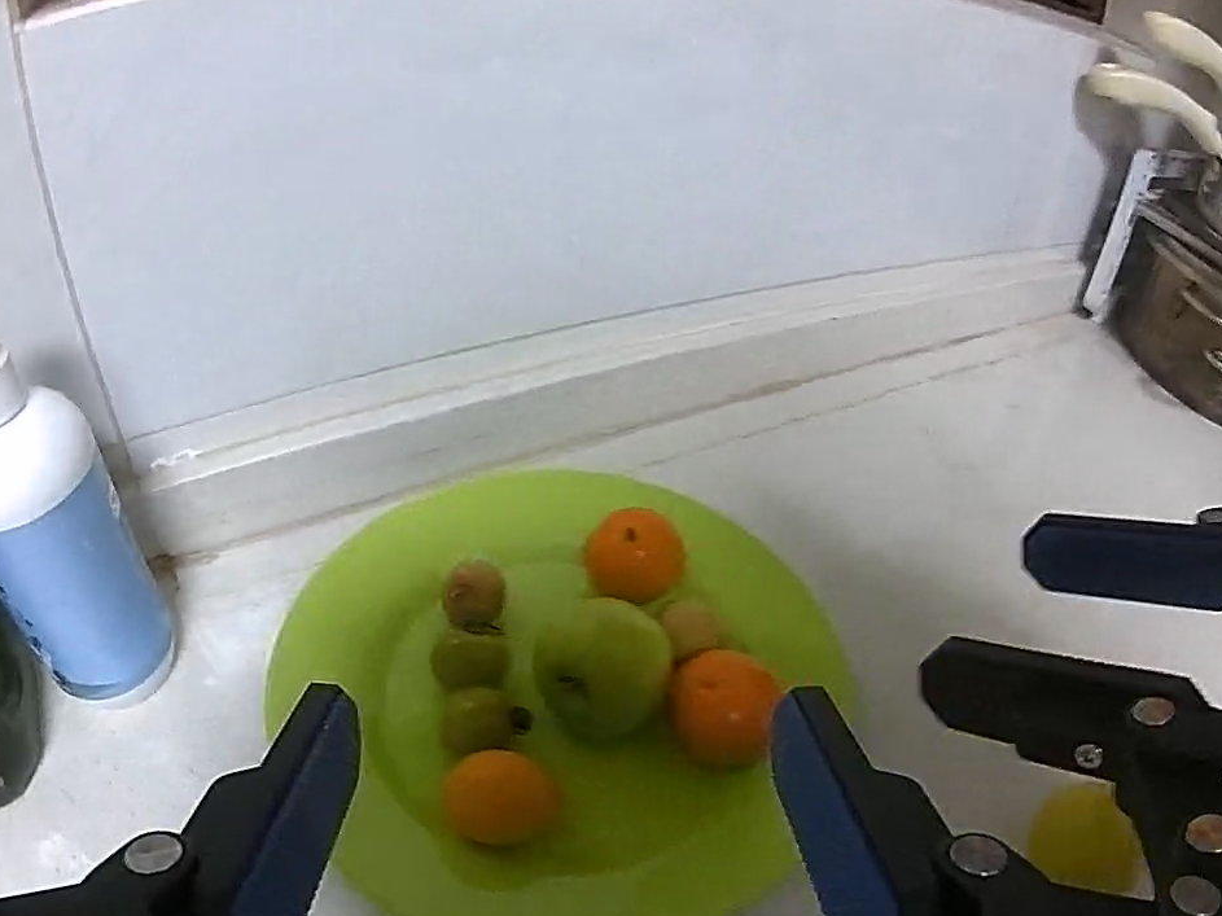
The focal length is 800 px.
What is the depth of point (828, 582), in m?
0.357
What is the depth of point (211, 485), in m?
0.335
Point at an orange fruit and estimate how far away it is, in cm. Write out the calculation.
Position in the image: (635, 553)
Edge pixels: (583, 555), (686, 555)
Apparent size = 686 - 583 = 103 px
Physical size: about 4.2 cm
Distance = focal length * physical size / apparent size = 800 * 4.2 / 103 = 32.6 cm
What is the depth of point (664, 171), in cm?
35.5
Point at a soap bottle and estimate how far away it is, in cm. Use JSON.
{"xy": [30, 495], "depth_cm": 21.0}
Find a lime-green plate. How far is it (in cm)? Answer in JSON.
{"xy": [664, 846], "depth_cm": 25.3}
